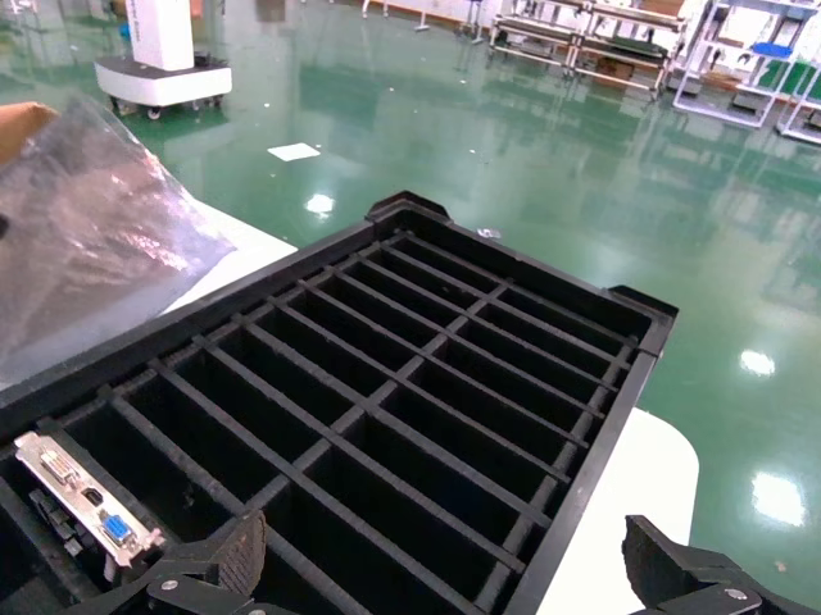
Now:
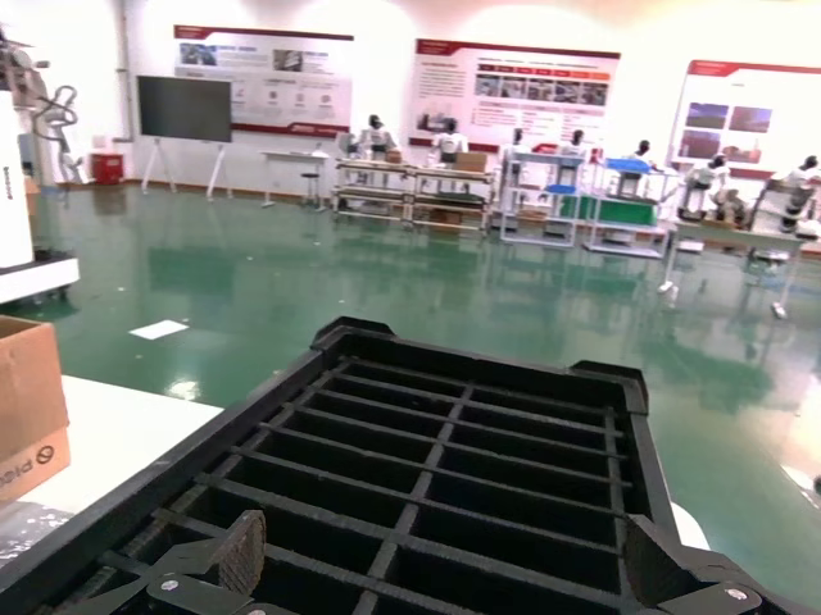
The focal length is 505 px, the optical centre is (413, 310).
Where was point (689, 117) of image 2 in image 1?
out of view
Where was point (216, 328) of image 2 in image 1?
[346, 158]
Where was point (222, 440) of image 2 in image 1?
[262, 289]
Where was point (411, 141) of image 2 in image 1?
out of view
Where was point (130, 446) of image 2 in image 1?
[220, 268]
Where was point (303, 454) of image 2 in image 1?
[326, 314]
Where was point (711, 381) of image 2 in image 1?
out of view
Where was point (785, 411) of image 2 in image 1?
out of view
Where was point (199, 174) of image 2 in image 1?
out of view
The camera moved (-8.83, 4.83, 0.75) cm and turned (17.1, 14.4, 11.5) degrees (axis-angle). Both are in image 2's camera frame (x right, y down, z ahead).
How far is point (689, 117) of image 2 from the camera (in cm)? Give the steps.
Match in image 1: out of view, so can't triangulate
Depth by eye ≈ 548.4 cm
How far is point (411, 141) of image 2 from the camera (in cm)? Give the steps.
Match in image 1: out of view, so can't triangulate
Depth by eye ≈ 629.9 cm
